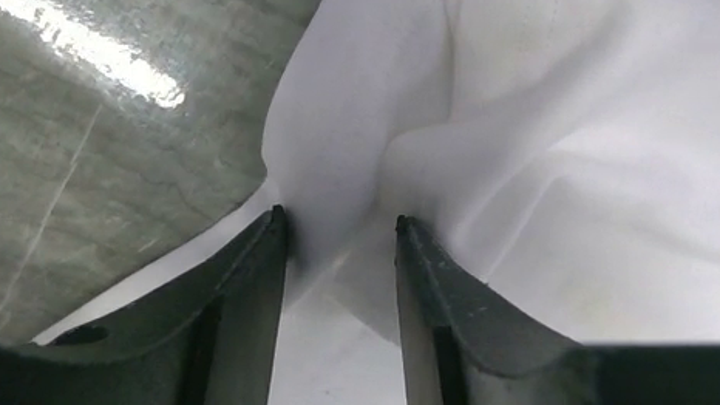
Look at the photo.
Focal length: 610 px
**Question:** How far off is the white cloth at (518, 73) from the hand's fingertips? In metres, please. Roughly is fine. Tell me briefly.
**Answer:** About 0.06 m from the white cloth.

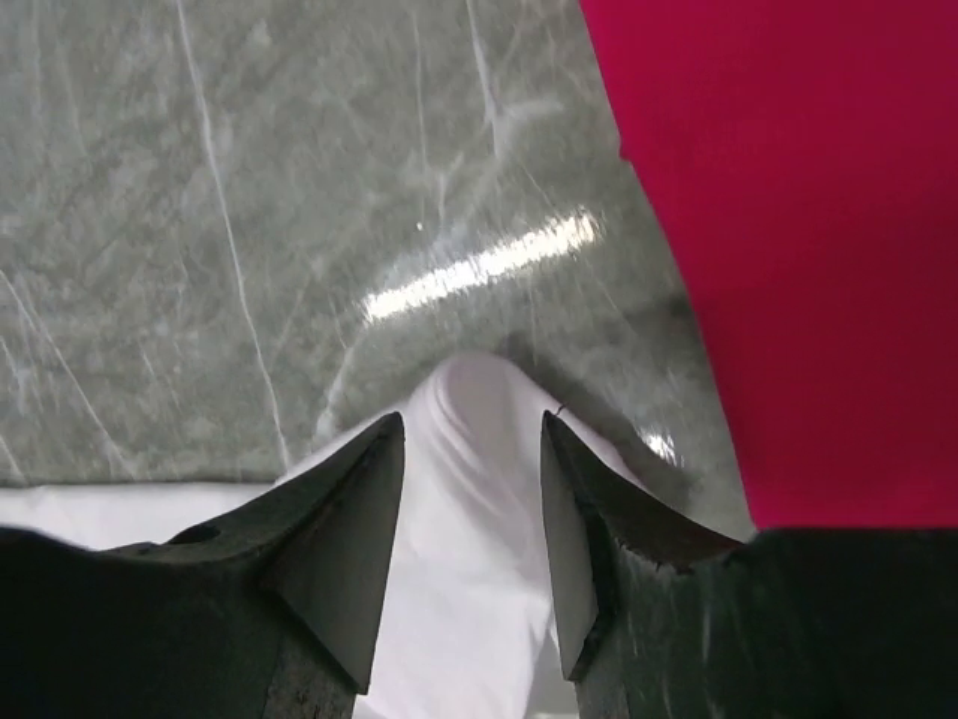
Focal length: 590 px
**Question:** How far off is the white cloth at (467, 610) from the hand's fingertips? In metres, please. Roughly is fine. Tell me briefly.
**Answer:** About 0.11 m from the white cloth.

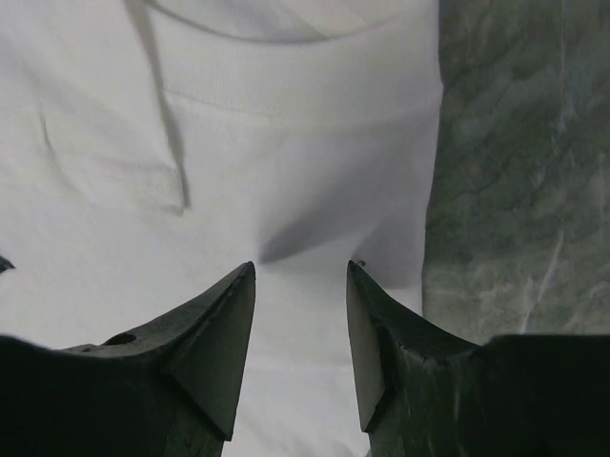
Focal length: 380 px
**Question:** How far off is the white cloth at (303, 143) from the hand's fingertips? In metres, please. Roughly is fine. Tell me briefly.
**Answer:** About 0.05 m from the white cloth at (303, 143).

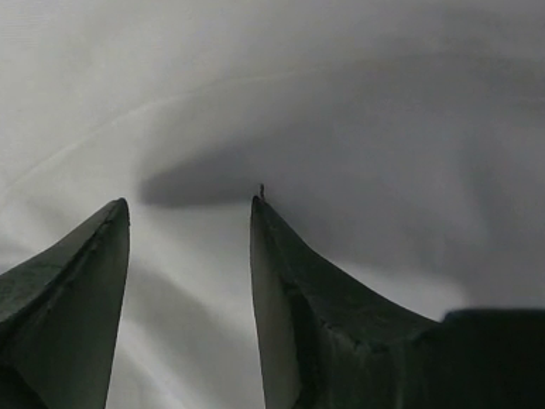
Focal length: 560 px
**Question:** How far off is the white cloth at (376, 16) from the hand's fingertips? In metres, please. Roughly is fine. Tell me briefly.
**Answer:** About 0.07 m from the white cloth.

